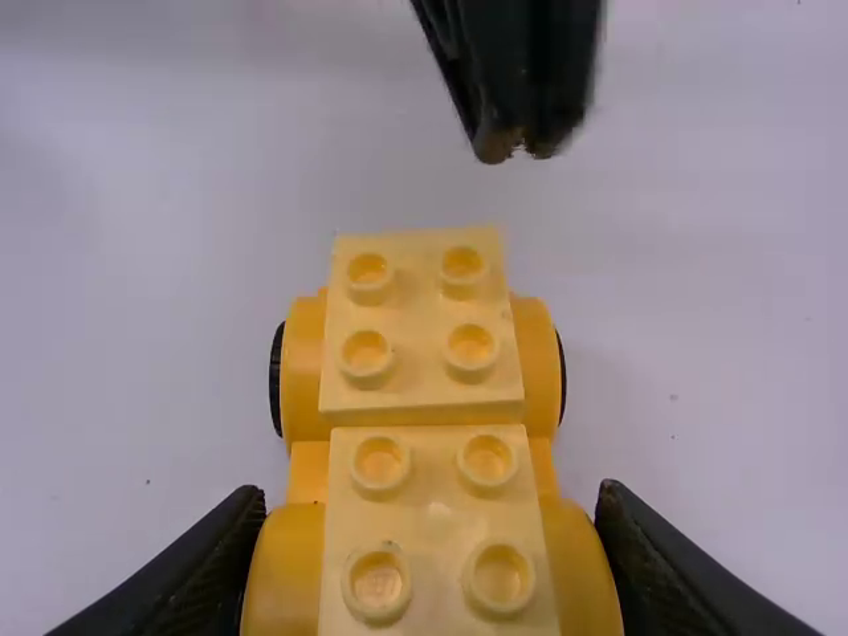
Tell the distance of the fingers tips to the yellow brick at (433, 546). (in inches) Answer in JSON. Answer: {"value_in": 1.0}
